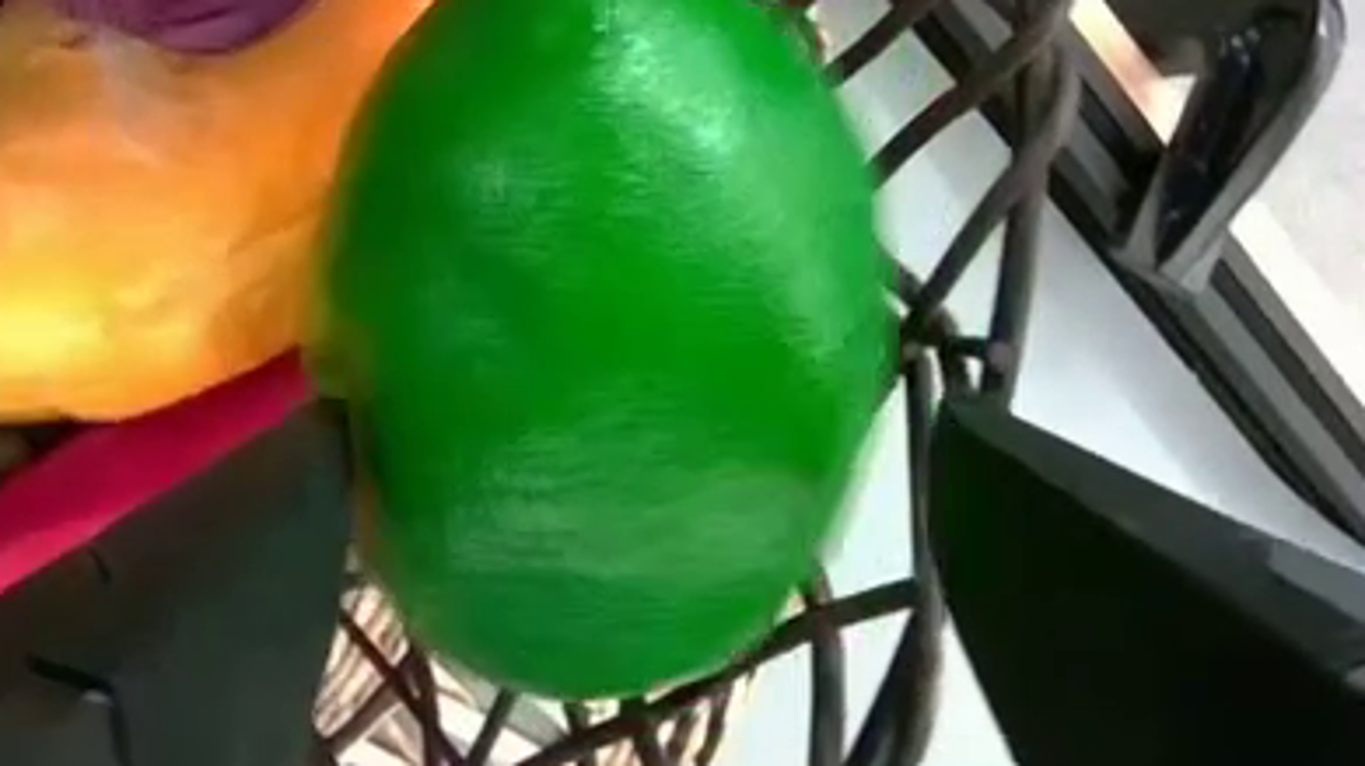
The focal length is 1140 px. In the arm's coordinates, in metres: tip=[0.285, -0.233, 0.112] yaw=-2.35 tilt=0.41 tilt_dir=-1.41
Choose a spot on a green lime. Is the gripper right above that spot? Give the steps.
Green lime: pixel (617, 309)
Spot straight below the gripper: (666, 454)
Error right in the image ≈ -0.006 m
Error up in the image ≈ 0.015 m
Image right, in the arm's axes = (cos(yaw), sin(yaw)) = (cos(-2.35), sin(-2.35)) = (-0.703, -0.711)
Image up, in the arm's axes = (-sin(yaw), cos(yaw)) = (0.711, -0.703)
Move = error right × image right + error up × image up = -0.006 × (-0.703, -0.711) + 0.015 × (0.711, -0.703) = (0.015, -0.006) m
New position = tip + move = (0.285, -0.233) + (0.015, -0.006) = (0.300, -0.239) m
Distance to move = √(0.015² + (-0.006)²) = 0.016 m
Lined up (within 0.02 m)? 0.016 < 0.02, so yes
